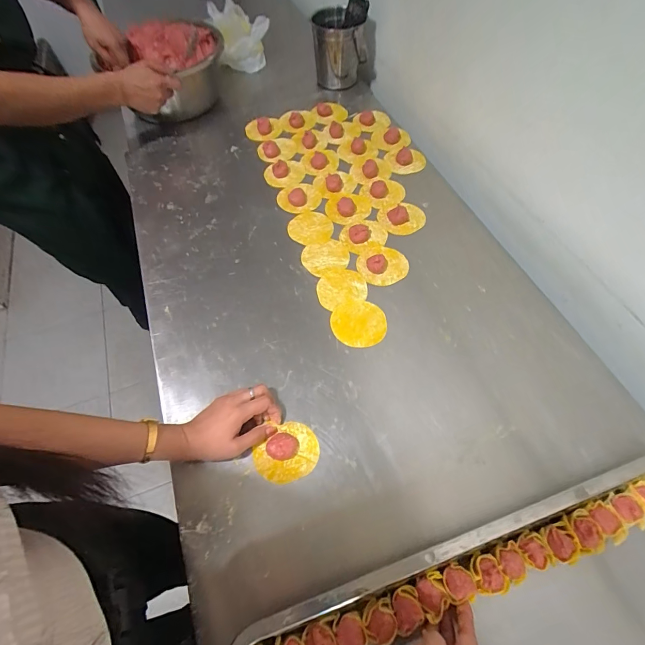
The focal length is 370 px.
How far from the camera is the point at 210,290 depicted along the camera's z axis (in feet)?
2.02

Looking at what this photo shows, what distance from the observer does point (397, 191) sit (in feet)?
2.31

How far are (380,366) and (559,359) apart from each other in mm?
263

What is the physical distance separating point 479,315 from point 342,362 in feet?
0.73

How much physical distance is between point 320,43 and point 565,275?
2.327 feet

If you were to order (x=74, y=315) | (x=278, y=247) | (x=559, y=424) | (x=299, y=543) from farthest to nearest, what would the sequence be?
1. (x=74, y=315)
2. (x=278, y=247)
3. (x=559, y=424)
4. (x=299, y=543)

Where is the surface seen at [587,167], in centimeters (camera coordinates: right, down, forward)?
(41.3, -24.3, 57.4)

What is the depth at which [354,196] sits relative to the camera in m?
0.70

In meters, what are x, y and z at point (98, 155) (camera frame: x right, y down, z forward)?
(-0.534, -0.399, 0.864)

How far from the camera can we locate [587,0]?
0.50m

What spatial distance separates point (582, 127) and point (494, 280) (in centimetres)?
26.2

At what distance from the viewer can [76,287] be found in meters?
1.52

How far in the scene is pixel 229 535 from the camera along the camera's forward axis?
1.417 ft

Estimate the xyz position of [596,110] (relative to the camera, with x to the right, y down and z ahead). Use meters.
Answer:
(0.405, -0.315, 0.545)

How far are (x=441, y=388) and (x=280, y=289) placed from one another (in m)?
0.29

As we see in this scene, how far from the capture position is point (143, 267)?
64.9cm

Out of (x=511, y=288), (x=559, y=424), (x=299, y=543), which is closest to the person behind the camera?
(x=299, y=543)

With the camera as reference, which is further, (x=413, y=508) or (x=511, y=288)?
(x=511, y=288)

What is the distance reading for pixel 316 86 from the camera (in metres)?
0.87

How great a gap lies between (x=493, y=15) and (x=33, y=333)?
1946 millimetres

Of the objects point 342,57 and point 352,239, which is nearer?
point 352,239

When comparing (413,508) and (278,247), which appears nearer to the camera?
(413,508)

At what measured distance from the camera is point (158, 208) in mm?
725
